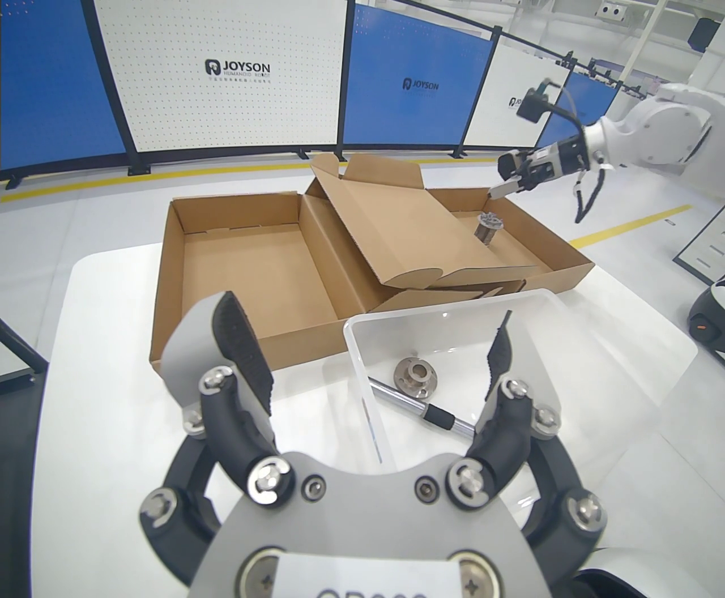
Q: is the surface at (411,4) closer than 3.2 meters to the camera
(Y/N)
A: Y.
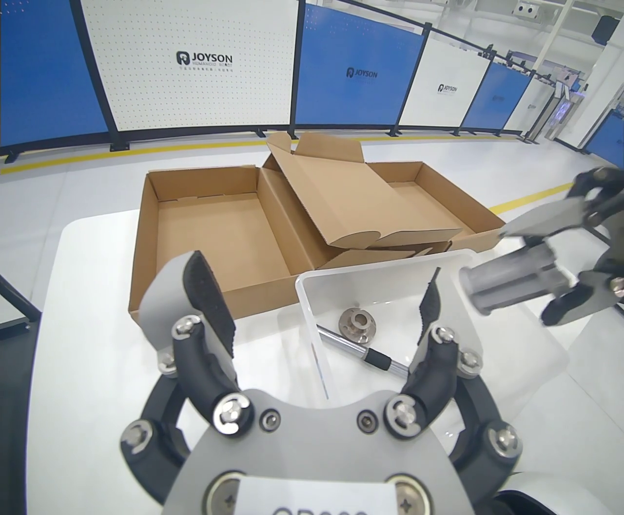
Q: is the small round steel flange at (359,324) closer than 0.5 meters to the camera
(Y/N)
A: Y.
